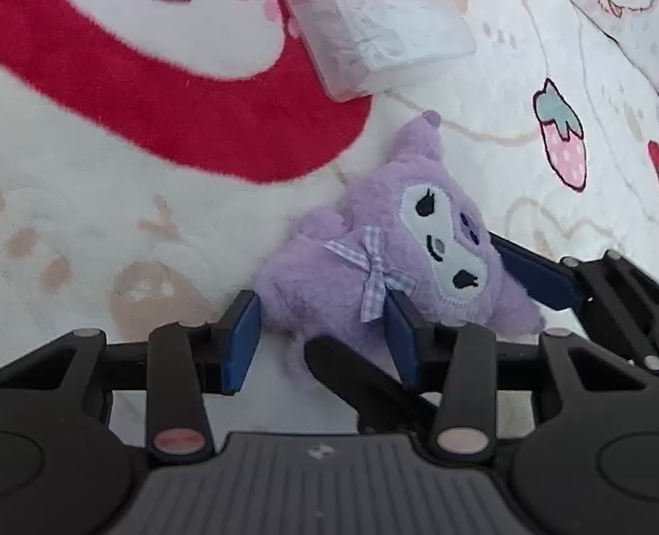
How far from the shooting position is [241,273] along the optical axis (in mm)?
163

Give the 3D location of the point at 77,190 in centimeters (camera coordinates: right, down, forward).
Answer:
(-7.8, -2.2, 13.4)

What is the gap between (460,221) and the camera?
179 mm

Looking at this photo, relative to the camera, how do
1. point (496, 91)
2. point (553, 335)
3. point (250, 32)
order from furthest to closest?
point (496, 91), point (250, 32), point (553, 335)

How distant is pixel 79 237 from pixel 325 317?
8.1 cm

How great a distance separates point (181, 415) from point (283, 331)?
0.310 feet

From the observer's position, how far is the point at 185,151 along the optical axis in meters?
0.157

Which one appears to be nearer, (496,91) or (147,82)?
(147,82)

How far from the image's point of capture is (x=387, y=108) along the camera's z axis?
0.216m

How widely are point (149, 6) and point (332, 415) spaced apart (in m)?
0.167

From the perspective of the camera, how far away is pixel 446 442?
0.066m

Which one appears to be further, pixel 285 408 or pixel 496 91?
pixel 496 91

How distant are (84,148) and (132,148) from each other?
1.7 cm

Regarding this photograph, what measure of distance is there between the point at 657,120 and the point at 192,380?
0.539 m

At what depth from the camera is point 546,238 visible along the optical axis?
0.863ft

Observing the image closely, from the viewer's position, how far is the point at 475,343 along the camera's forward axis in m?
0.096

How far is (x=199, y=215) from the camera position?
0.157 meters

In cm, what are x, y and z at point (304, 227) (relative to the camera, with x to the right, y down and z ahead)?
(-0.9, -1.4, 17.0)

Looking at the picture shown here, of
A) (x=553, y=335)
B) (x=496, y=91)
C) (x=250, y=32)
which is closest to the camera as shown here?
(x=553, y=335)

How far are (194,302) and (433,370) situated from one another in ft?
0.268

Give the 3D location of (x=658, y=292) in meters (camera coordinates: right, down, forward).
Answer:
(0.140, 0.017, 0.172)

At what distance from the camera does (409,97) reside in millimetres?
224

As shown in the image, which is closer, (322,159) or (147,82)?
(147,82)
